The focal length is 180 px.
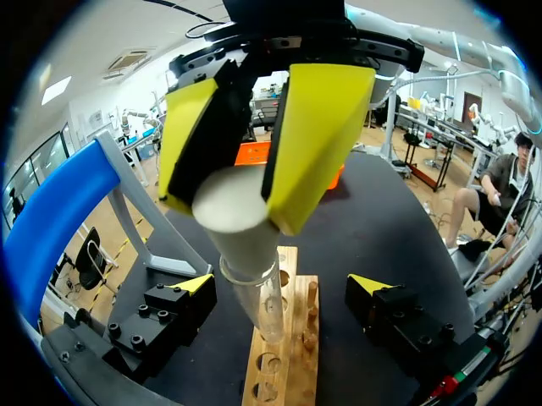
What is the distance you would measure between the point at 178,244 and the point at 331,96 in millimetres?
250

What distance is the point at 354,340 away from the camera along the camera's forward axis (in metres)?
0.18

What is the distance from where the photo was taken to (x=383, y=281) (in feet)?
0.80

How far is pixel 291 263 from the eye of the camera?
0.19 meters

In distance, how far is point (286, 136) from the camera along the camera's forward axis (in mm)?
66

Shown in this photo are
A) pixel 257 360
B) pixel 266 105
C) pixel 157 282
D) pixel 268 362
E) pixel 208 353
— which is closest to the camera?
pixel 257 360

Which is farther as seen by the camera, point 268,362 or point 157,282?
point 157,282

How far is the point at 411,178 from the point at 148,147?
218.22 inches

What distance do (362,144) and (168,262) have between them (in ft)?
8.89

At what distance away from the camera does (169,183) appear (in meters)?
0.07

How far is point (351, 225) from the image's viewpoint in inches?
13.58

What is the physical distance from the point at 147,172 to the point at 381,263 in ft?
12.95

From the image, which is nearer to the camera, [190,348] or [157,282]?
[190,348]

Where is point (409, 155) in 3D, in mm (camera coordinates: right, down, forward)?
(2246, -982, 2414)

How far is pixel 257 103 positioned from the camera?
3.28 metres

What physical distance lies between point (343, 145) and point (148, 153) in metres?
5.22

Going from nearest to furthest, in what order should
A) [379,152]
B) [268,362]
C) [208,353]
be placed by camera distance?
1. [268,362]
2. [208,353]
3. [379,152]

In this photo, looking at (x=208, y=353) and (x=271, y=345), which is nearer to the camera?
(x=271, y=345)

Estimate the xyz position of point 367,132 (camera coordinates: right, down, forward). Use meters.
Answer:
(1.972, -1.780, 3.400)

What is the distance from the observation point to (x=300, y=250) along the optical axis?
12.26 inches

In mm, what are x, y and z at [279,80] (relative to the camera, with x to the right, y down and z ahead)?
(2, -3533, 3908)

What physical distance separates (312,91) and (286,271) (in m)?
0.17

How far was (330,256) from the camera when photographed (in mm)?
296
